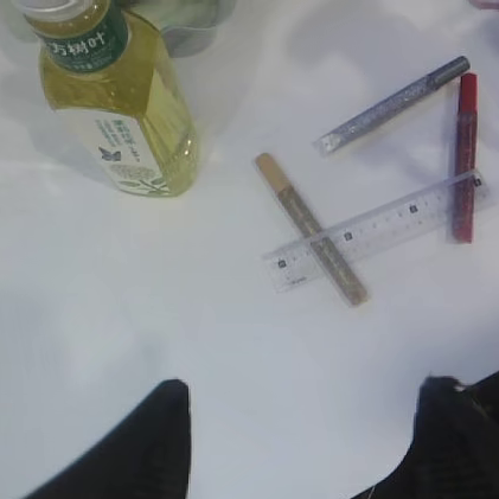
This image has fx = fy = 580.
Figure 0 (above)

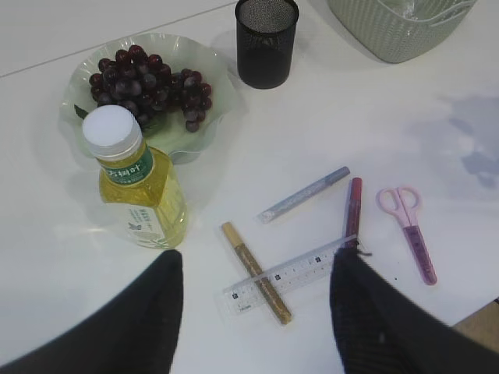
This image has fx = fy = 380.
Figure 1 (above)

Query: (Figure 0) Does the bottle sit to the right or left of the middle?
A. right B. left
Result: B. left
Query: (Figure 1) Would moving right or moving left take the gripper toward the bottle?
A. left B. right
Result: A. left
